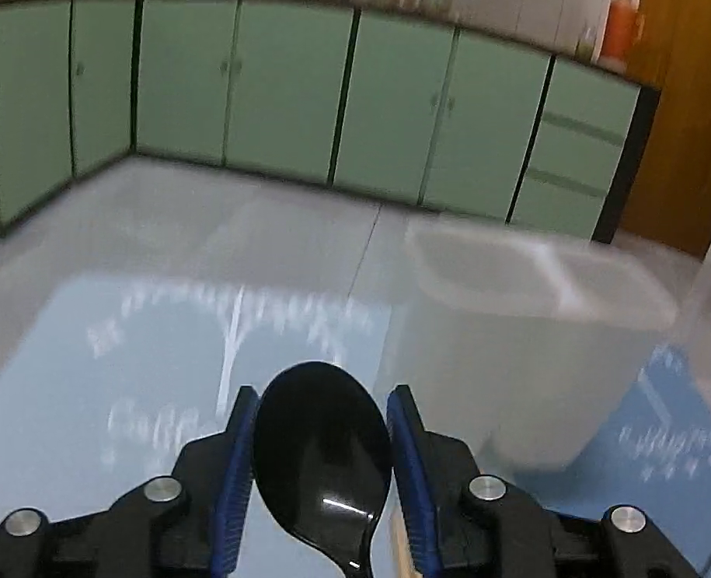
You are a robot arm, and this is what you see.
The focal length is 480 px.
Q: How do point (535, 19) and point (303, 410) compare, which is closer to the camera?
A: point (303, 410)
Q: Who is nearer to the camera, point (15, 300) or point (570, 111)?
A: point (15, 300)
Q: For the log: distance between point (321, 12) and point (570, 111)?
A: 1.0 meters
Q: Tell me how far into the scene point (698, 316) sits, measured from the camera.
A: 1.7 meters
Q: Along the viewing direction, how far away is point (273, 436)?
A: 0.1 meters
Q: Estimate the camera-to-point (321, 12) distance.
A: 1.5 meters
